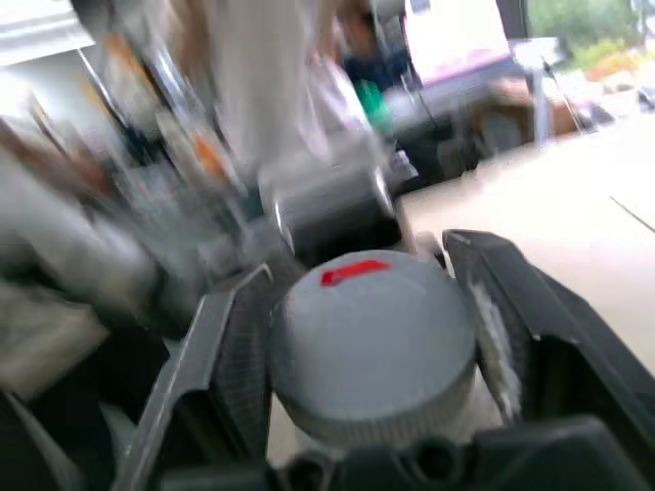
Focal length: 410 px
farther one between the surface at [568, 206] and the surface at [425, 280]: the surface at [568, 206]
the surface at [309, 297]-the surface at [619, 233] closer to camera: the surface at [309, 297]
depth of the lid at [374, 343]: 3.2 inches
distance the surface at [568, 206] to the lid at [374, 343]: 19.4 inches
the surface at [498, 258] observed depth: 3.0 inches
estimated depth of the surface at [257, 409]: 3.0 inches
